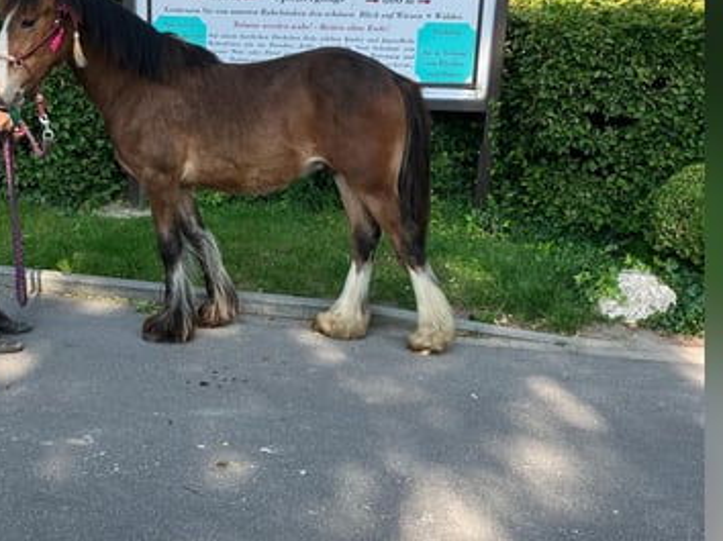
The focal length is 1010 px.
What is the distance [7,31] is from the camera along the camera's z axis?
486 centimetres

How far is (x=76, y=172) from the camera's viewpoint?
28.5ft

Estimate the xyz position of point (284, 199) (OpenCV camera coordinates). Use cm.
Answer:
(-65, -60, 844)

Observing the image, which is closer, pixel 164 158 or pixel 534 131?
pixel 164 158

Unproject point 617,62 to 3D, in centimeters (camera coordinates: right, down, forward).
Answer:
(180, -147, 741)

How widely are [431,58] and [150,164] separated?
9.97 feet

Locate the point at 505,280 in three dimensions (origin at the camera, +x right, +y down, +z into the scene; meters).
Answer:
(0.89, 0.07, 6.44)

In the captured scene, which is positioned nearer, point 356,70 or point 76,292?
point 356,70

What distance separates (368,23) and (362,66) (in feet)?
8.16

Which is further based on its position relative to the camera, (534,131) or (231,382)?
(534,131)

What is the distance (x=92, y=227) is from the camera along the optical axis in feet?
25.6

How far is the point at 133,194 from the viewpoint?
8.55 metres

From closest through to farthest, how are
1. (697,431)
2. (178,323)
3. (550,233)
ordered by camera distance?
(697,431), (178,323), (550,233)

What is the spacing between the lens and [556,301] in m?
6.16

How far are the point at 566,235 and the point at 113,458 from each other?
14.9 ft

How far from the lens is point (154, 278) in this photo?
6.61 metres

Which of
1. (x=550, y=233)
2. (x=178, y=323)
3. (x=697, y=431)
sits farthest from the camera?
(x=550, y=233)

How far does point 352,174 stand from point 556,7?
304 centimetres

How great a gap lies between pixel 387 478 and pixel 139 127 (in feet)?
7.99

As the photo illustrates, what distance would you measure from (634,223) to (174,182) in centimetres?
357

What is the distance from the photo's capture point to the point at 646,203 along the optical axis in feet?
23.9

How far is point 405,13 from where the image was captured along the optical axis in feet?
25.3

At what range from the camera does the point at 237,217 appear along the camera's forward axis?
8.01 m
